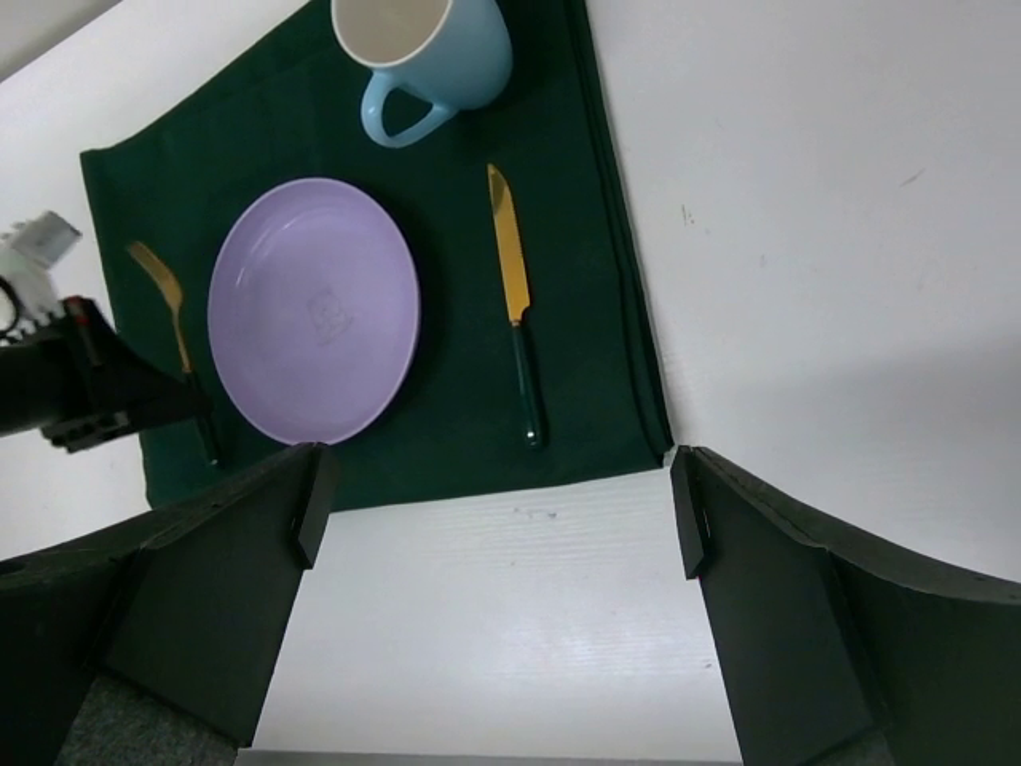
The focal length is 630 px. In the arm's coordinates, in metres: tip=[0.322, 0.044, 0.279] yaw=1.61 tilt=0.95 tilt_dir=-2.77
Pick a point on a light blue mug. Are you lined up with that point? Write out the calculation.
Light blue mug: pixel (441, 51)
Going straight down, the gripper lands at: (690, 413)
Error right in the picture: about -0.118 m
Error up in the picture: about 0.202 m
Picture right, in the arm's axes = (cos(yaw), sin(yaw)) = (cos(1.61), sin(1.61)) = (-0.039, 0.999)
Picture up, in the arm's axes = (-sin(yaw), cos(yaw)) = (-0.999, -0.039)
Move = error right * picture right + error up * picture up = -0.118 * (-0.039, 0.999) + 0.202 * (-0.999, -0.039) = (-0.197, -0.126) m
Target = tip + move = (0.322, 0.044) + (-0.197, -0.126) = (0.125, -0.082) m
Distance to move = sqrt((-0.197)^2 + (-0.126)^2) = 0.234 m
Lined up (within 0.02 m)? 0.234 >= 0.02, so no
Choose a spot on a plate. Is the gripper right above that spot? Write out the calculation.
Plate: pixel (313, 291)
Going straight down, the gripper lands at: (690, 413)
Error right in the picture: about -0.286 m
Error up in the picture: about 0.089 m
Picture right, in the arm's axes = (cos(yaw), sin(yaw)) = (cos(1.61), sin(1.61)) = (-0.039, 0.999)
Picture up, in the arm's axes = (-sin(yaw), cos(yaw)) = (-0.999, -0.039)
Move = error right * picture right + error up * picture up = -0.286 * (-0.039, 0.999) + 0.089 * (-0.999, -0.039) = (-0.078, -0.289) m
Target = tip + move = (0.322, 0.044) + (-0.078, -0.289) = (0.244, -0.245) m
Distance to move = sqrt((-0.078)^2 + (-0.289)^2) = 0.299 m
Lined up (within 0.02 m)? 0.299 >= 0.02, so no
